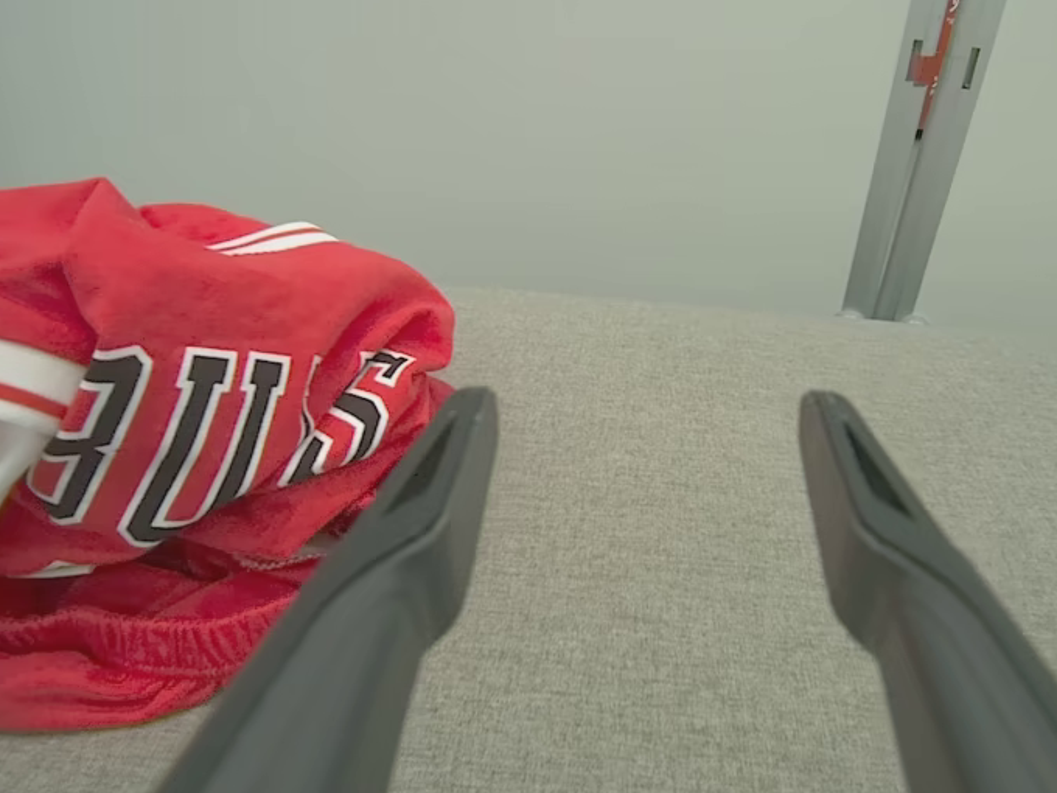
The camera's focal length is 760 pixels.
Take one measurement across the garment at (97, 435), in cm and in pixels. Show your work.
Actual size ≈ 14.7 cm
Opposite edges: (86, 726), (107, 184)
Apparent size = √((107 - 86)² + (726 - 184)²) = 542 px
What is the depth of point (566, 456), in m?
0.31
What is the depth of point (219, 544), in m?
0.22
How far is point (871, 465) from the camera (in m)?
0.09
